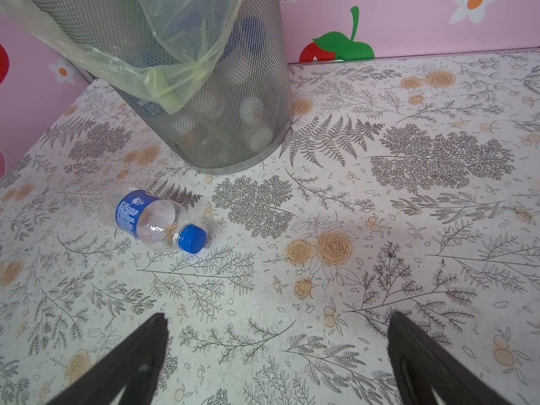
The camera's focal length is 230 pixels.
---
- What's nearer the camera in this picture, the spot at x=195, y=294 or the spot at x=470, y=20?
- The spot at x=195, y=294, I think.
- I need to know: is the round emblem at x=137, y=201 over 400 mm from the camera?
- no
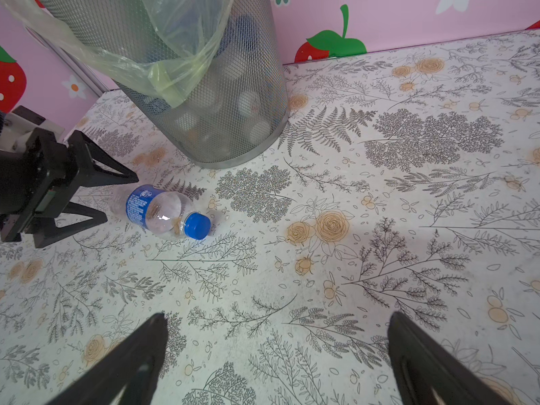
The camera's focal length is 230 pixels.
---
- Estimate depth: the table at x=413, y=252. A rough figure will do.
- The table at x=413, y=252 sits about 228 mm away.
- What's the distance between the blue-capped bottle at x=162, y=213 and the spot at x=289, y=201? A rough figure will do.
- That's roughly 165 mm.
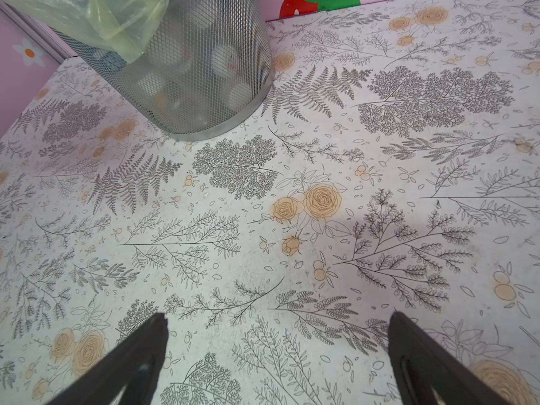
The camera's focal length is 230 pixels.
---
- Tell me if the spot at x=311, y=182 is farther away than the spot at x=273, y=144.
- no
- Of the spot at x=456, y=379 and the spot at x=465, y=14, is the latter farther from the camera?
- yes
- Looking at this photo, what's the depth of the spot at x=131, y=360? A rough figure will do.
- Close to 75 mm.
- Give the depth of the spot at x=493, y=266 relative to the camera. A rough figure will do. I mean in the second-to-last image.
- Its depth is about 202 mm.
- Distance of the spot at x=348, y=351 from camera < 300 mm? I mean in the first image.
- yes
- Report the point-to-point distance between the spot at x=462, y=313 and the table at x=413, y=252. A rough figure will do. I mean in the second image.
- 58 mm or so.
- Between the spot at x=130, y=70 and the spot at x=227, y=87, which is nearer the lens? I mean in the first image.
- the spot at x=130, y=70
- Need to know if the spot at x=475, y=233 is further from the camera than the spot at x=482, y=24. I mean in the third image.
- no
